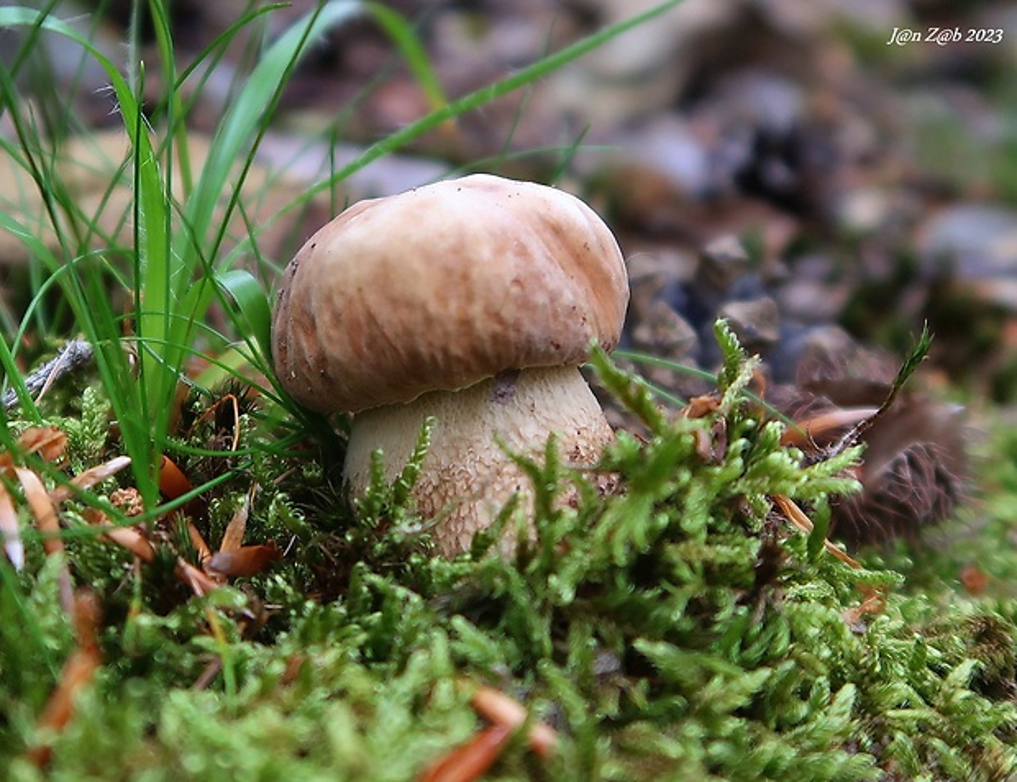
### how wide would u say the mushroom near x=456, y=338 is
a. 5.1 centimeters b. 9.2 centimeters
a

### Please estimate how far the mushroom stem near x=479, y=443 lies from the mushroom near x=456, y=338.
2.3 centimeters

